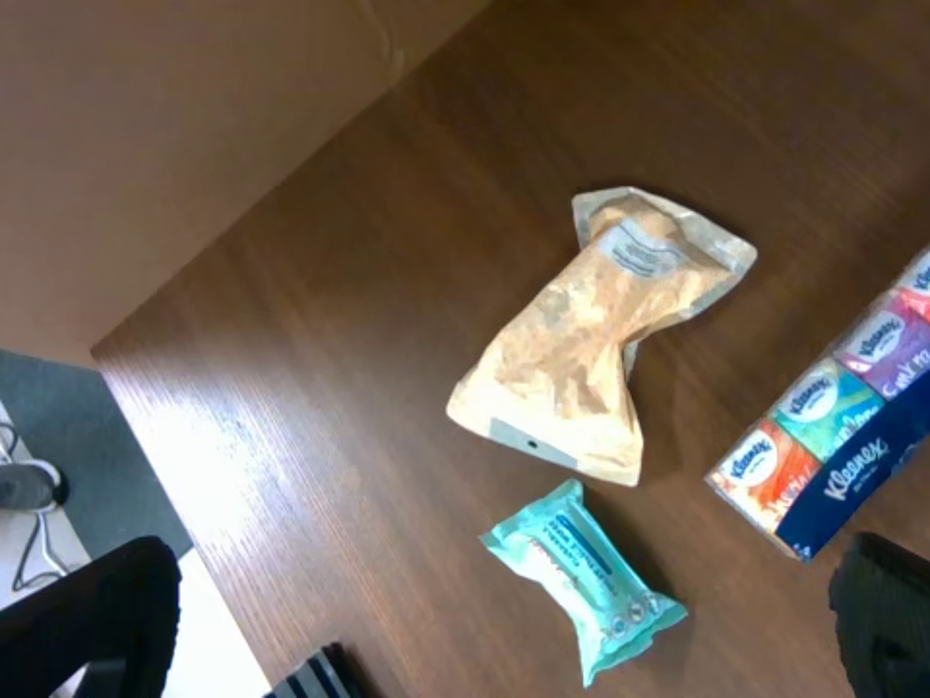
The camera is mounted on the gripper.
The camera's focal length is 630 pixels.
axial distance tip to the tan pouch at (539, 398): 32 cm
fingertips → the teal packet: 33 cm
